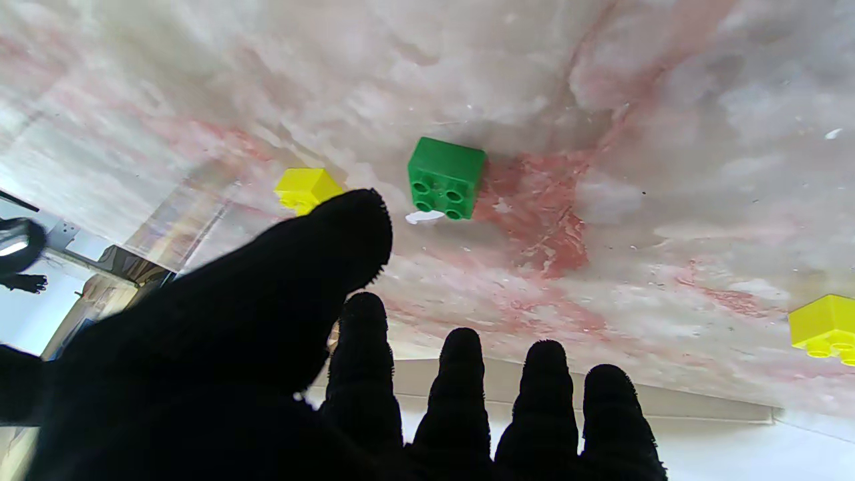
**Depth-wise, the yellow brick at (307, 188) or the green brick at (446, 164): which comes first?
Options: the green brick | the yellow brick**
the green brick

